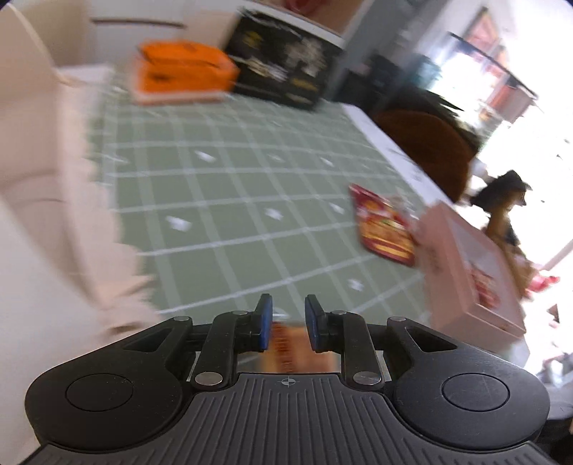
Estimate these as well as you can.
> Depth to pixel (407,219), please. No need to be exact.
Somewhere near 37 cm.
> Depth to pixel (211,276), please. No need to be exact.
Somewhere near 20 cm.
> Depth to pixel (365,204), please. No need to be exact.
Somewhere near 36 cm.
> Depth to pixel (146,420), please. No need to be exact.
Somewhere near 4 cm.
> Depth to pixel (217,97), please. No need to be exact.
Somewhere near 38 cm.
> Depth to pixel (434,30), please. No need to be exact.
Somewhere near 157 cm.
